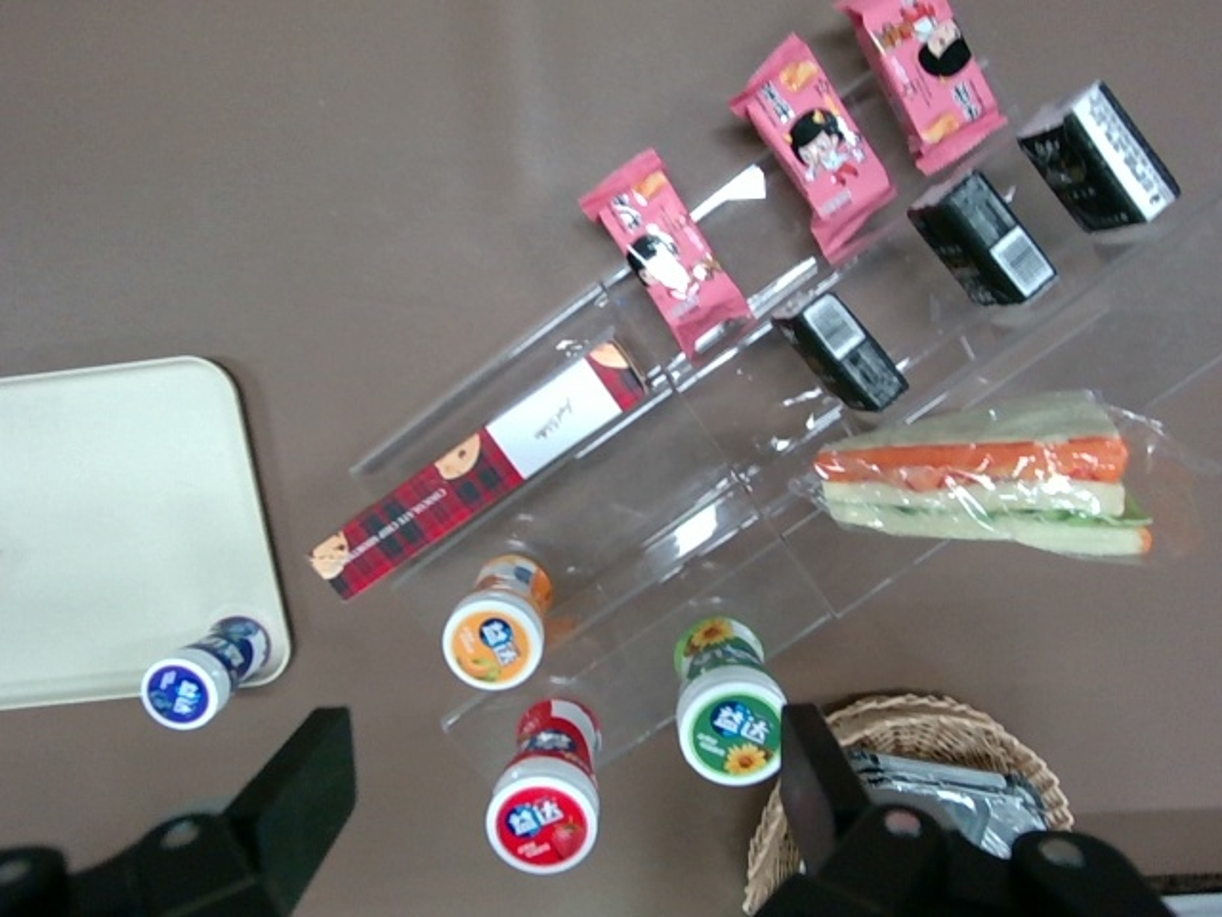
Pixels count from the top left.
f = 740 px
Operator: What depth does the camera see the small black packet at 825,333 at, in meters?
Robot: Roughly 0.398 m.
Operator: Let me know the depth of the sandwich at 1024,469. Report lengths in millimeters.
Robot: 320 mm from the camera.
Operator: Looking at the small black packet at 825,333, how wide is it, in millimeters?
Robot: About 36 mm.
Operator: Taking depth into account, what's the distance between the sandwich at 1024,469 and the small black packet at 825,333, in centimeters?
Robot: About 12.5 cm, straight-line.
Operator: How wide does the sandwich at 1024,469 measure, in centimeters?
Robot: Maybe 6.5 cm.
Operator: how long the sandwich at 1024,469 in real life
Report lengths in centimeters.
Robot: About 13.7 cm, I think.
